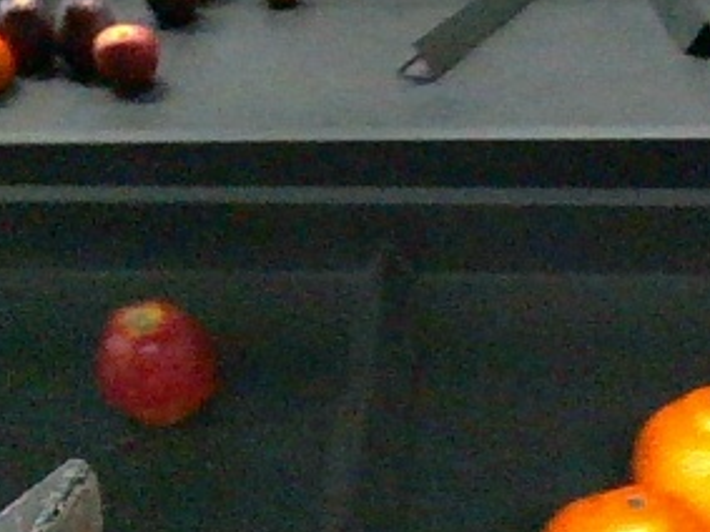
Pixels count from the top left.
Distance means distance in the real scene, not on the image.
range the point at (415, 493) to the point at (186, 430)	16.7 centimetres.
Distance (the point at (600, 523), the point at (400, 249))	39.0 centimetres.
depth at the point at (400, 249)	83.8 centimetres.
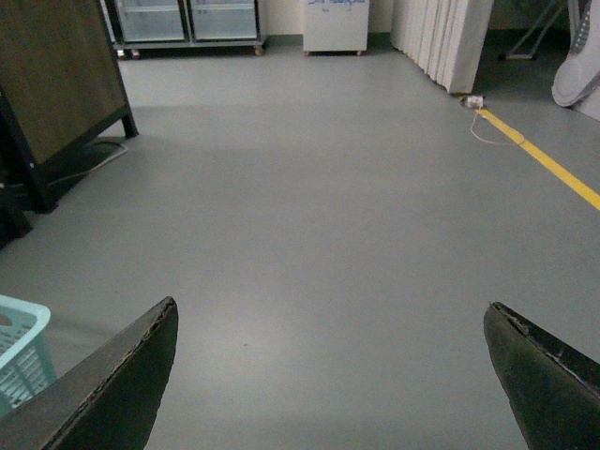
range the point at (132, 354) to the point at (160, 367)	1.4 centimetres.
Distance (the point at (74, 429), the point at (103, 357))	1.6 centimetres.
depth at the point at (106, 419)	6.9 centimetres.
